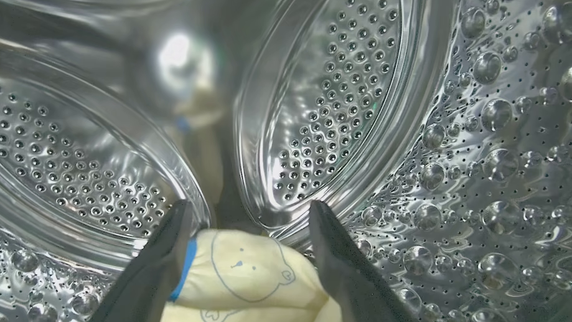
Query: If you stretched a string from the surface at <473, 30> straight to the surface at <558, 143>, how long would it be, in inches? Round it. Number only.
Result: 5
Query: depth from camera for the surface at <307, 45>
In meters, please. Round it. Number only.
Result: 0.30
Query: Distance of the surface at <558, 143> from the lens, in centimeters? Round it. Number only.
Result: 22
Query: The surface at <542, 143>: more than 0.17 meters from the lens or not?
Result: yes
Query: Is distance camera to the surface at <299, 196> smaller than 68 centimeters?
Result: yes
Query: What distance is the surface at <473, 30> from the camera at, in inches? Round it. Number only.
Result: 11
